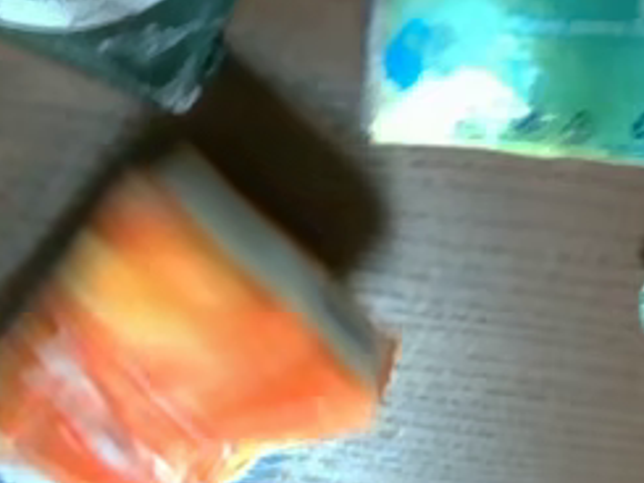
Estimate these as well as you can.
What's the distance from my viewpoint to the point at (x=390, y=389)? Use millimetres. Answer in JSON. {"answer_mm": 176}
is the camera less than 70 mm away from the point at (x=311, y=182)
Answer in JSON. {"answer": false}
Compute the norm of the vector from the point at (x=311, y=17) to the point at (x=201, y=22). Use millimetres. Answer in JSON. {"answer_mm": 32}
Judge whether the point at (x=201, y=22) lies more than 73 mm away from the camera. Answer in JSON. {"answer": true}
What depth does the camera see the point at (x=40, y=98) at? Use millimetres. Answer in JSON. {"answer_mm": 149}
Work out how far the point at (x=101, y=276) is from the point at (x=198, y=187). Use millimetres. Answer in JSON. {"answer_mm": 20}
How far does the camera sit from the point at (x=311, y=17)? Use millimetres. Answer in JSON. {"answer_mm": 143}
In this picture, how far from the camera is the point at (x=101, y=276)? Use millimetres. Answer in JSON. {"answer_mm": 130}
